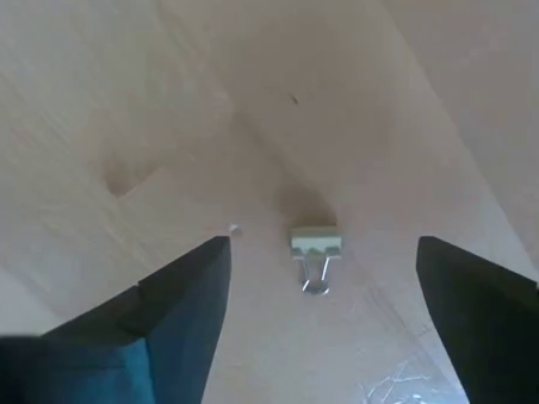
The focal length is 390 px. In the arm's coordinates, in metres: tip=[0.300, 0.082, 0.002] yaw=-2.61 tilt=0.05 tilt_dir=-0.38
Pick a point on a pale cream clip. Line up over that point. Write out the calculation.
Pale cream clip: at (314, 242)
Going straight down, the gripper lands at: (332, 238)
Gap right in the image: about -0.006 m
Gap up in the image: about -0.001 m
Image right, in the arm's axes = (cos(yaw), sin(yaw)) = (cos(-2.61), sin(-2.61)) = (-0.862, -0.507)
Image up, in the arm's axes = (-sin(yaw), cos(yaw)) = (0.507, -0.862)
Move = gap right * image right + gap up * image up = -0.006 * (-0.862, -0.507) + (-0.001) * (0.507, -0.862) = (0.005, 0.004) m
Target = tip + move = (0.300, 0.082) + (0.005, 0.004) = (0.305, 0.086) m
Distance to move = sqrt(0.005^2 + 0.004^2) = 0.006 m
Lined up before the move (within 0.02 m)? 0.006 < 0.02, so yes
